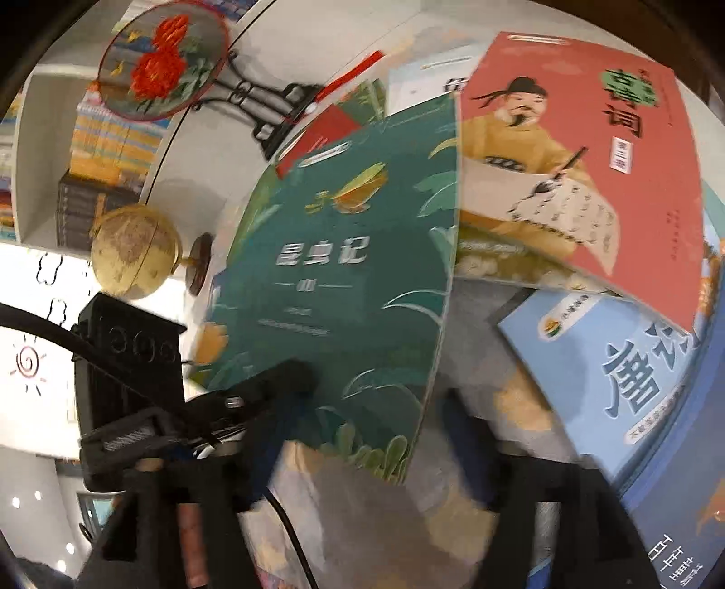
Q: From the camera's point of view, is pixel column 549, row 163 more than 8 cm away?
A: yes
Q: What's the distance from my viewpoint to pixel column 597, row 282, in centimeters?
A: Roughly 8.5 cm.
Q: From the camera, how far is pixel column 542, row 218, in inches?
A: It's about 4.0 in away.
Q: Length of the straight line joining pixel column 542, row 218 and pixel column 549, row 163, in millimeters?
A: Looks like 35 mm.
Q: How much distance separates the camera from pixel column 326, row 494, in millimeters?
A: Its depth is about 191 mm.
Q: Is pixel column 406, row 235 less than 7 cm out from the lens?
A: no
